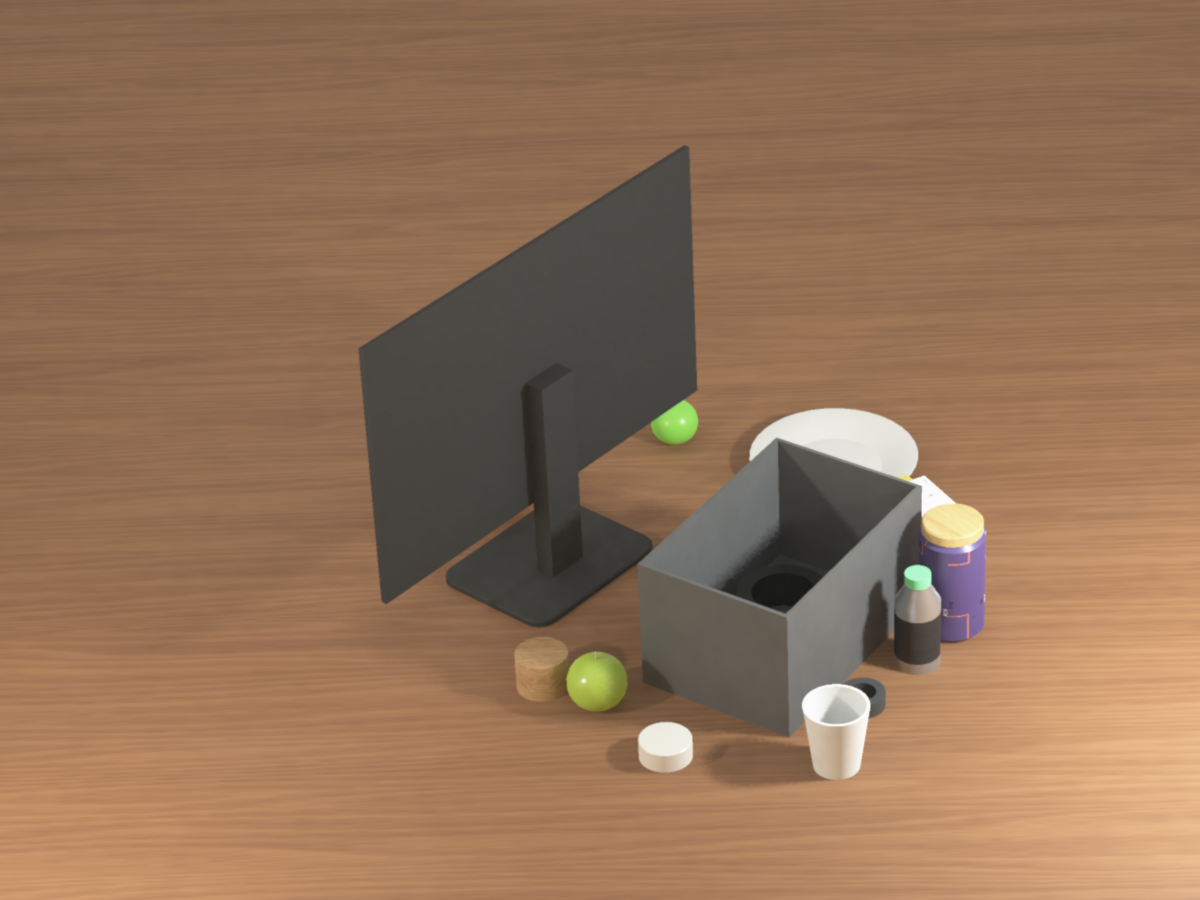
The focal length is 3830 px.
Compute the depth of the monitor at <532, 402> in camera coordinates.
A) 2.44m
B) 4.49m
B
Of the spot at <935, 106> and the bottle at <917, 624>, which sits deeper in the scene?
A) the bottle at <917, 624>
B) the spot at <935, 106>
B
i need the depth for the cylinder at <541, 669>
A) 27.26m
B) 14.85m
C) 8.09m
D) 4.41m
D
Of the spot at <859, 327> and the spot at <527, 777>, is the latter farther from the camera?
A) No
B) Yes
A
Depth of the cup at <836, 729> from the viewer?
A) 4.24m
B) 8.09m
A
